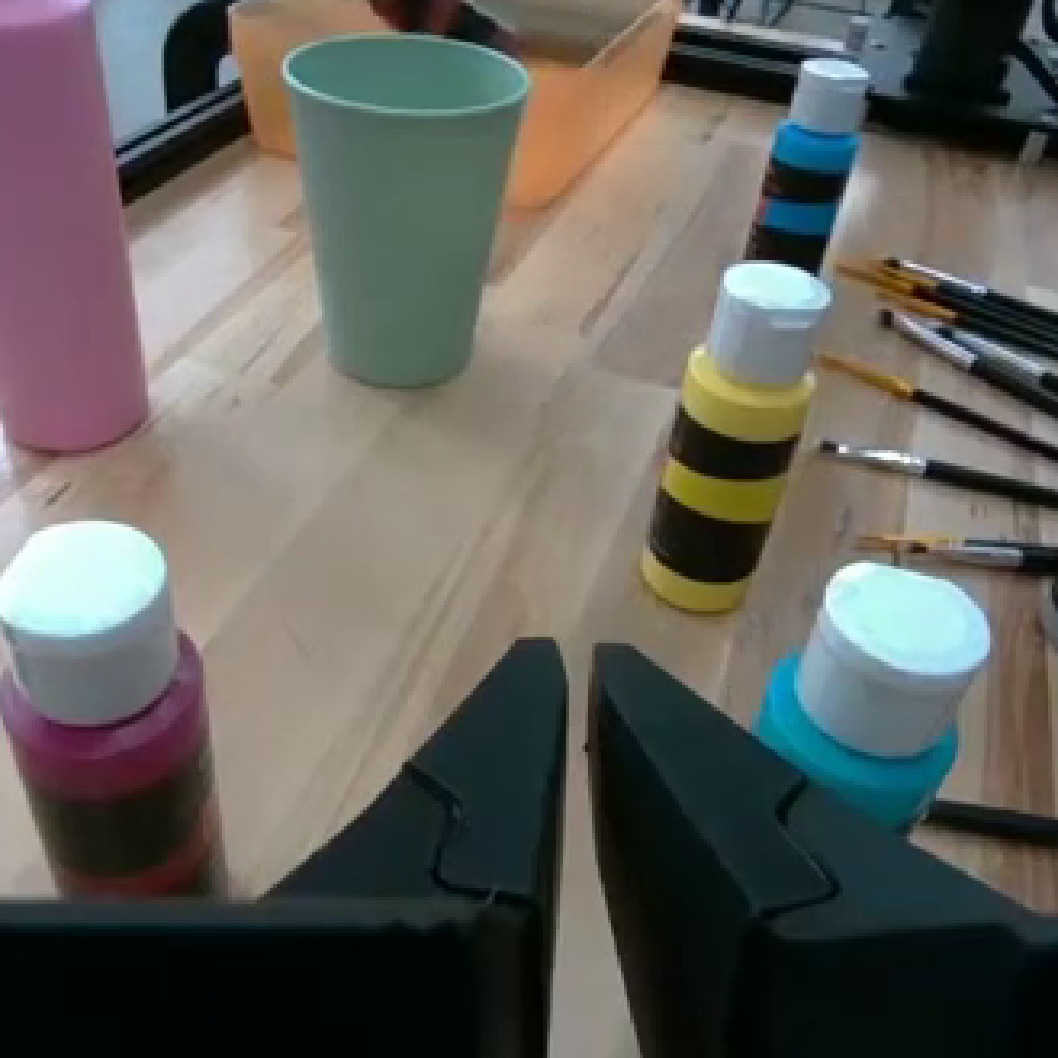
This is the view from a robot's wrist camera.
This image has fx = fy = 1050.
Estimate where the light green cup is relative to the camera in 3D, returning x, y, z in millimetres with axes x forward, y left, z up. (343, 27, 103)
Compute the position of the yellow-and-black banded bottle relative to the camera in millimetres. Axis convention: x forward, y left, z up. (269, -67, 32)
